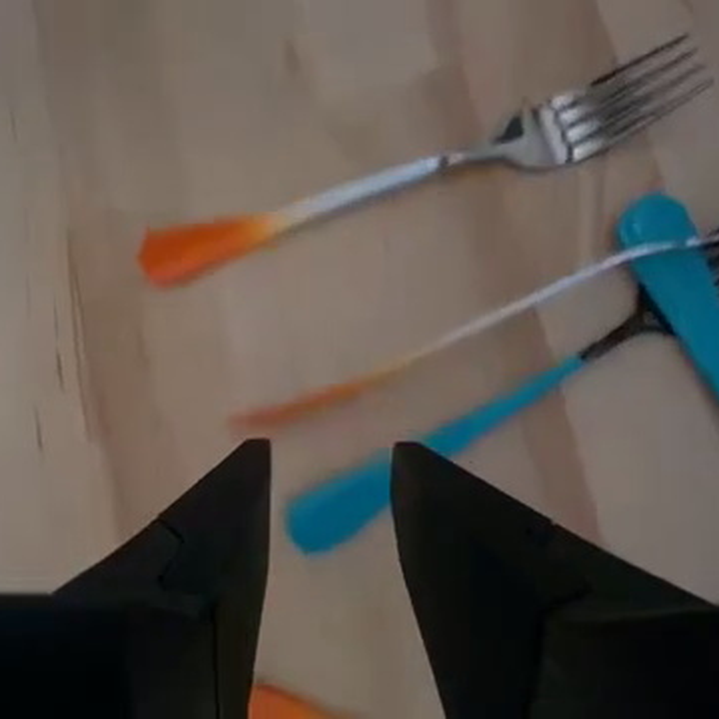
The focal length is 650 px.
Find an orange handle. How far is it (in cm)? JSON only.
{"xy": [186, 248], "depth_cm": 21.0}
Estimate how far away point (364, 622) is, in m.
0.185
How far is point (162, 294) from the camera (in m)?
0.210
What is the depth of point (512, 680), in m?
0.065
